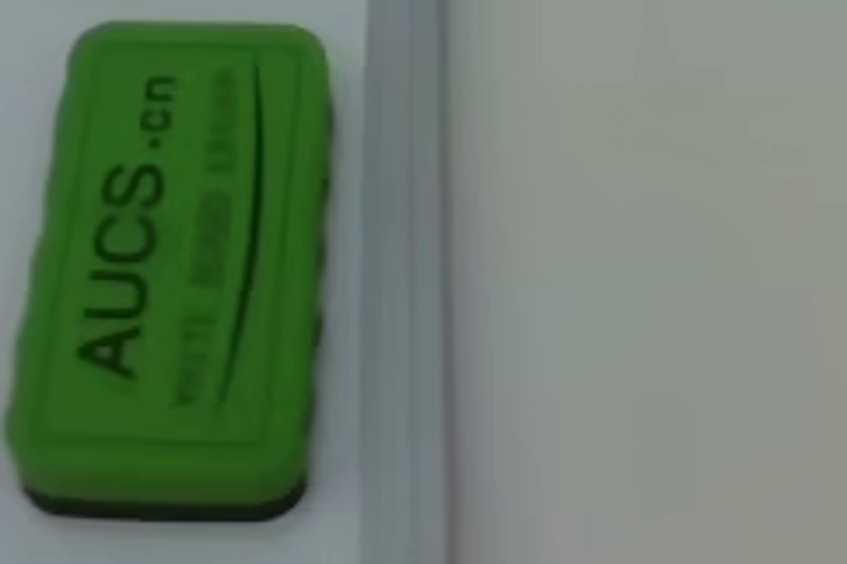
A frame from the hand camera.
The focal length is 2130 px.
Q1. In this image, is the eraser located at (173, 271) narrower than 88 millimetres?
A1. Yes.

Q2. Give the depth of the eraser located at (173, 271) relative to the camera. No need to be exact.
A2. Maybe 43 centimetres.

